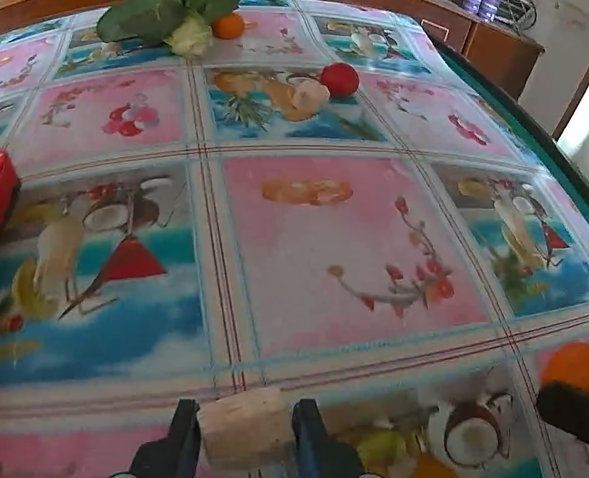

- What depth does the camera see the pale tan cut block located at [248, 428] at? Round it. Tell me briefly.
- 0.09m or so.
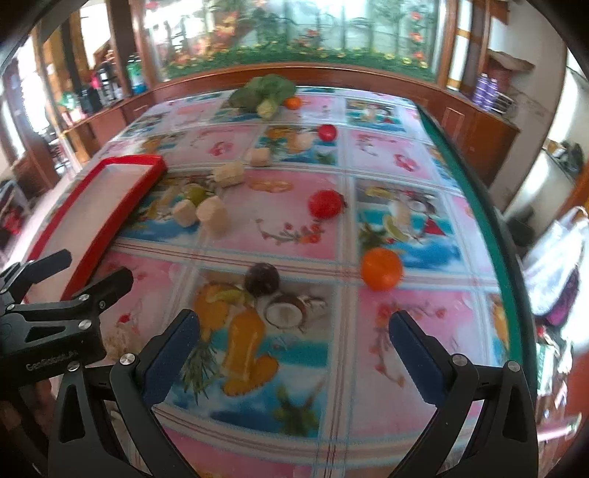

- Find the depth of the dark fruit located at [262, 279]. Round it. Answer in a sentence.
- The camera is 0.17m from the dark fruit located at [262, 279].
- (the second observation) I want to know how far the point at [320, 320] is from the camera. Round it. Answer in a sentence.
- I'd say 0.17m.
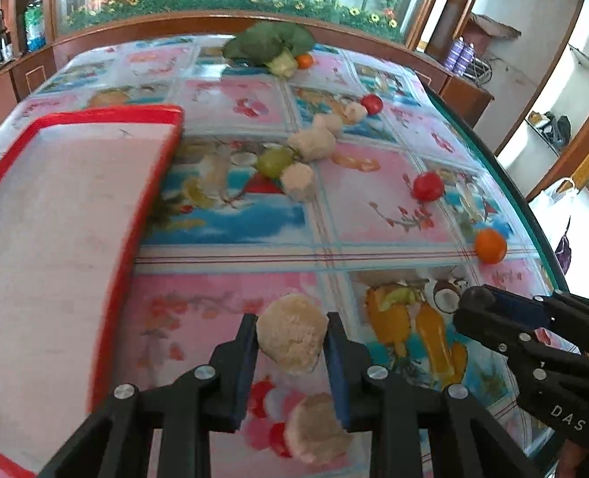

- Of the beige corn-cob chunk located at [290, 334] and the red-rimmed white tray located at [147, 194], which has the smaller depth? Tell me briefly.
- Should be the beige corn-cob chunk.
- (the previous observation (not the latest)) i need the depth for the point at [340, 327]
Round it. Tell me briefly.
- Somewhere near 0.16m.
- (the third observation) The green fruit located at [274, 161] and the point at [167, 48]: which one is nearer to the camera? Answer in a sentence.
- The green fruit located at [274, 161] is closer.
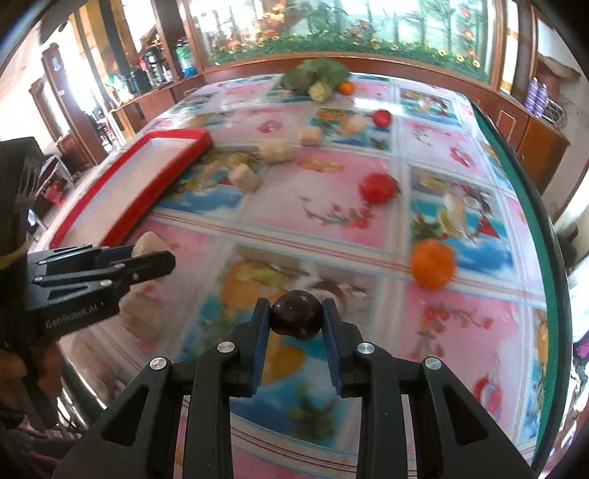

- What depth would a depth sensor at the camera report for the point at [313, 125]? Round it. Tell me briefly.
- Depth: 0.30m.
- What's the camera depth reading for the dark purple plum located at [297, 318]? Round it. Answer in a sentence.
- The depth is 0.11m.
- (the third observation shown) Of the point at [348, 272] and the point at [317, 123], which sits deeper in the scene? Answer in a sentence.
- The point at [317, 123] is further away.
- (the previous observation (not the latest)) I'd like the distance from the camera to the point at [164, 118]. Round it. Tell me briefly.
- 0.21m or so.
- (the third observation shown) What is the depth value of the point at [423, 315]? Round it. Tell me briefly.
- Maybe 0.17m.
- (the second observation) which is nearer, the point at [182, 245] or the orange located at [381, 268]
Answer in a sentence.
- The closer one is the orange located at [381, 268].
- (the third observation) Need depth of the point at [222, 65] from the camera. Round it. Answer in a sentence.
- I'd estimate 0.35m.
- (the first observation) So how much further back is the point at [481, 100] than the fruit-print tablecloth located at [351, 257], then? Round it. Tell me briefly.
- 0.20m behind.
